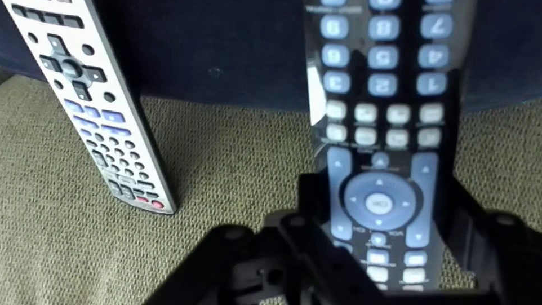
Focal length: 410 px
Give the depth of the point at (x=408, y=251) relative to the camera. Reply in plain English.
Seen from the camera, the point at (x=408, y=251) lies at a depth of 15.5 cm.
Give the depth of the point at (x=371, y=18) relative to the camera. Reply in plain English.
Seen from the camera, the point at (x=371, y=18) lies at a depth of 11.7 cm.
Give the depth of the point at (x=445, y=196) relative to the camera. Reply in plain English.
Seen from the camera, the point at (x=445, y=196) lies at a depth of 14.5 cm.
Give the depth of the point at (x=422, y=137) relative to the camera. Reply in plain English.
Seen from the camera, the point at (x=422, y=137) lies at a depth of 13.1 cm.
